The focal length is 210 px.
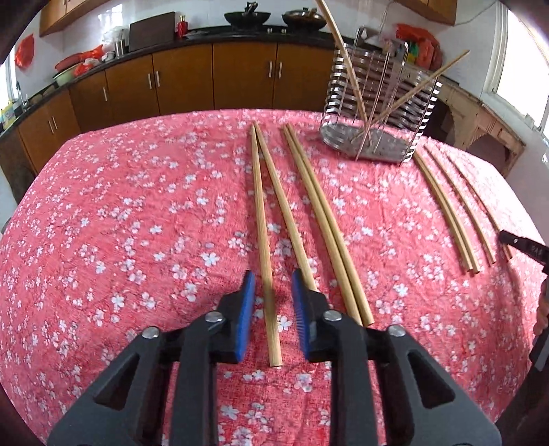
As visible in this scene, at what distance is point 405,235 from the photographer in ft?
0.554

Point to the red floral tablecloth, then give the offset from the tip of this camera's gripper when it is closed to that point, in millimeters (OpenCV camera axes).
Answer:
[120, 206], offset (-146, -51, 33)

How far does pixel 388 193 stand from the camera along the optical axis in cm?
20.4

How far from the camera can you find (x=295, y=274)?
116 mm

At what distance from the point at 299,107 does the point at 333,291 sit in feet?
4.600

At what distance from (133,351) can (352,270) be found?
134 mm

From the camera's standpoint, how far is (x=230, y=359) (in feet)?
0.205

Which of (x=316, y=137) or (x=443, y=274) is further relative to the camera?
(x=316, y=137)

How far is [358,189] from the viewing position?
0.203m

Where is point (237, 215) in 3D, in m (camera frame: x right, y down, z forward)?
(-0.029, -0.006, 0.167)

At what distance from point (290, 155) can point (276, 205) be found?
0.081 m

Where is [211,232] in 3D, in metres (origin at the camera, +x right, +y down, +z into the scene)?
(-0.047, 0.007, 0.155)

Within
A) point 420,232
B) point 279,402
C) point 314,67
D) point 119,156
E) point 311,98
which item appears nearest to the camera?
point 279,402

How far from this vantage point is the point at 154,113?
1.123 meters

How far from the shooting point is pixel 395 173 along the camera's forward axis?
23.5 centimetres

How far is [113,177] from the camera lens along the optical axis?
0.189m

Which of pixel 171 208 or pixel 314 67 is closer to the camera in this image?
pixel 171 208

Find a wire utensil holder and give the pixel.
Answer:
(377,103)

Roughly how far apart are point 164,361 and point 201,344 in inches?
0.70
